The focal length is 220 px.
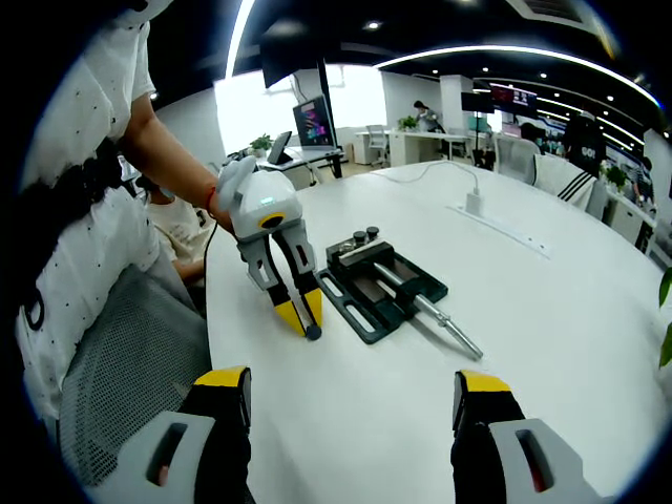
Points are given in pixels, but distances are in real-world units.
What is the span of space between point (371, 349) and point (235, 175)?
0.225 meters

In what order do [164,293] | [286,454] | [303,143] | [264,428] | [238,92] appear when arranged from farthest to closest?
1. [238,92]
2. [303,143]
3. [164,293]
4. [264,428]
5. [286,454]

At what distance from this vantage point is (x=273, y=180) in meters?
0.200

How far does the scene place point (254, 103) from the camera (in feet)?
10.000

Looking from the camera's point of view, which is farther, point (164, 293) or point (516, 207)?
point (516, 207)

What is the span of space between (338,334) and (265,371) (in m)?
0.096

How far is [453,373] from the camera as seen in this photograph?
18.9 centimetres

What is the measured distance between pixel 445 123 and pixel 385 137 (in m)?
1.537

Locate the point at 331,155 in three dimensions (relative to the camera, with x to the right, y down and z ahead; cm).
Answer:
(-5.4, -42.5, 78.3)

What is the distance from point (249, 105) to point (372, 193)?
160.69 inches

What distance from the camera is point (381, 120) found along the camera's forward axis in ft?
13.330

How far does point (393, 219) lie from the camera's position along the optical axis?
472 millimetres

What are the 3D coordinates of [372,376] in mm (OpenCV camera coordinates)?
(27, 110, 203)

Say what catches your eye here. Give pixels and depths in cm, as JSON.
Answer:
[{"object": "vise", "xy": [382, 278], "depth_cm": 28.0}]

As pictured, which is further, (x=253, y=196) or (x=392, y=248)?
(x=392, y=248)

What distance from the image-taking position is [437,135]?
2.640m

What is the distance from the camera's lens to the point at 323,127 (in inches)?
29.70

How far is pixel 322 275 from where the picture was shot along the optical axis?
1.111 ft
